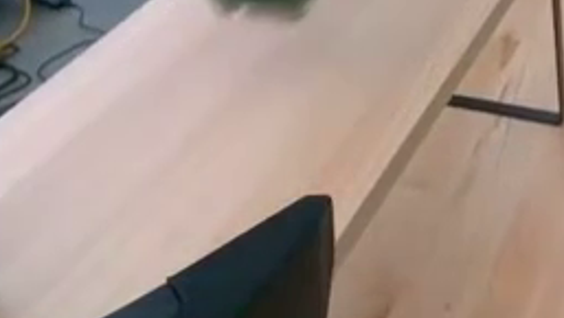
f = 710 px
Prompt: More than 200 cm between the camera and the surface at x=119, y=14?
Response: Yes

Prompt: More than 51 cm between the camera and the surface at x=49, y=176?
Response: No

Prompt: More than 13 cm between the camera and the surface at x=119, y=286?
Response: Yes

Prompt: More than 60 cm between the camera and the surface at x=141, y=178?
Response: No

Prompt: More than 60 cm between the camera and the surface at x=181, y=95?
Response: No

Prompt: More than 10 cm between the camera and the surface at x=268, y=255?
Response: No

